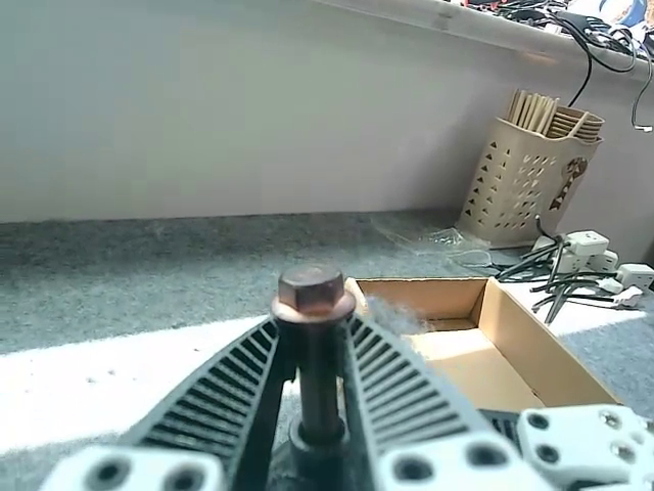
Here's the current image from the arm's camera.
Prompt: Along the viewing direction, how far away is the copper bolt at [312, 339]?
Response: Approximately 0.120 m

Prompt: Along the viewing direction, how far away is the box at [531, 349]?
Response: Approximately 0.382 m

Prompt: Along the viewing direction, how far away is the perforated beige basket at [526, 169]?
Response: Approximately 0.561 m

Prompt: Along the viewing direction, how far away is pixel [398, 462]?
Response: Approximately 0.073 m

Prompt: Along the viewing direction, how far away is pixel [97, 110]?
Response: Approximately 0.411 m

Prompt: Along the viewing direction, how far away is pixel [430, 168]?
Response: Approximately 0.622 m

